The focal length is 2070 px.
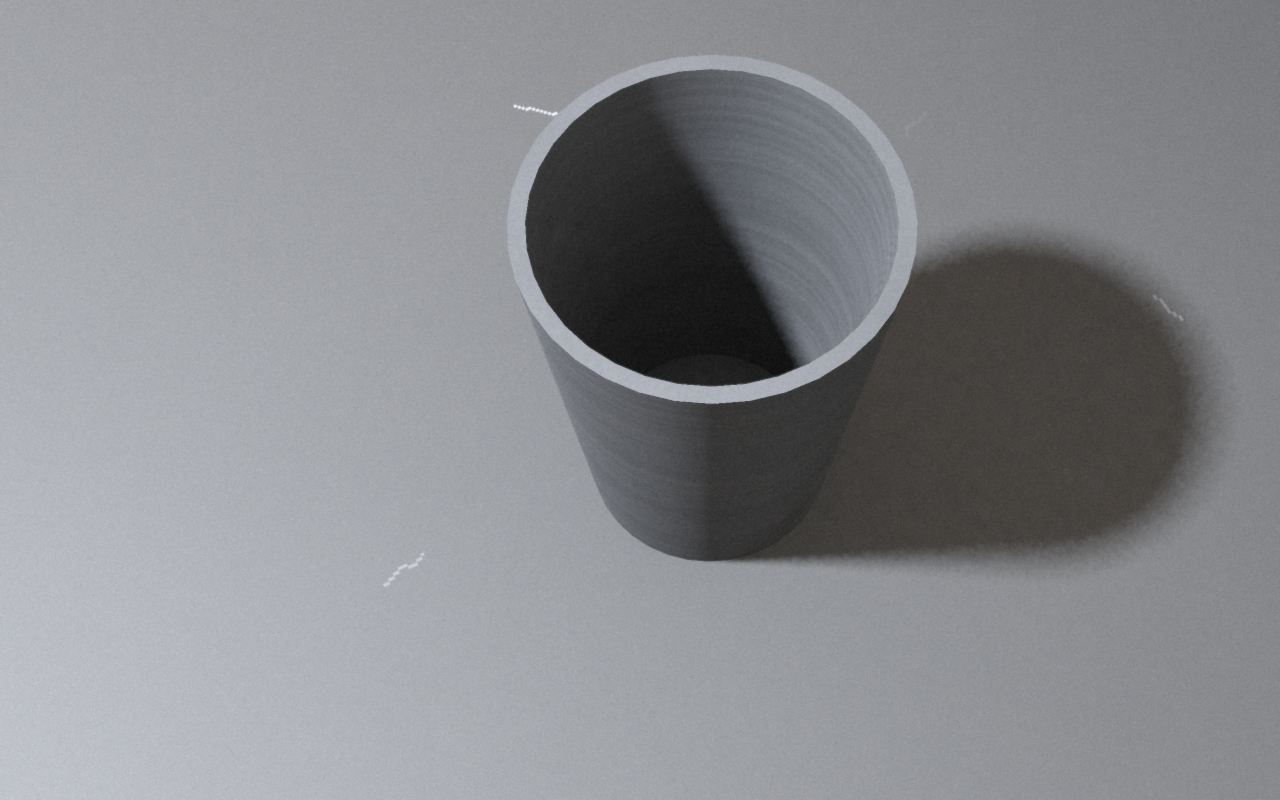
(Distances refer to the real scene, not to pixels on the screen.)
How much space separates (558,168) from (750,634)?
0.102m

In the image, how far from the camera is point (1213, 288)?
42.8 centimetres

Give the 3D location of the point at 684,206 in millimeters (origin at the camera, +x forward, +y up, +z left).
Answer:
(380, 35, -8)

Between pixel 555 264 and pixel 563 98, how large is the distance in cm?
10.3

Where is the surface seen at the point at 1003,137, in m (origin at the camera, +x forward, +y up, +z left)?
(0.446, 0.057, -0.078)

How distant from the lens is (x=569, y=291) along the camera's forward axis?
371mm

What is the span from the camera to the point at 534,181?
34.1 centimetres

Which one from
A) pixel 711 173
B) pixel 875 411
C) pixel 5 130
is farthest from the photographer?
pixel 5 130

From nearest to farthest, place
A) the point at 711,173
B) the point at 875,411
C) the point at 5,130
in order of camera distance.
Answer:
the point at 711,173
the point at 875,411
the point at 5,130

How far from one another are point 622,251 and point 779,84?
0.050 metres

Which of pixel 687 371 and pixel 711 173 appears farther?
pixel 687 371

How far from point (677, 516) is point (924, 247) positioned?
0.307 ft

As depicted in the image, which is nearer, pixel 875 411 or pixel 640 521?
pixel 640 521

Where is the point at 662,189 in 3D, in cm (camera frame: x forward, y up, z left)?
(37.4, 3.8, -0.4)

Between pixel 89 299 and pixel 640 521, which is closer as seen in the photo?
pixel 640 521

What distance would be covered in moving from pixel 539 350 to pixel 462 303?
0.78 inches

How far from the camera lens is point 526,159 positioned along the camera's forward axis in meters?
0.343

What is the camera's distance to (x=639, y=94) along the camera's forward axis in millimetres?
352

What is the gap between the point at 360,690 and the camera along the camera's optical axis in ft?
1.286

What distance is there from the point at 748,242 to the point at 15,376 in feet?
0.509

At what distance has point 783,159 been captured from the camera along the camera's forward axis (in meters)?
0.364

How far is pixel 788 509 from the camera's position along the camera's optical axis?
38.6 cm

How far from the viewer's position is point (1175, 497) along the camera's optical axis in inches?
15.99
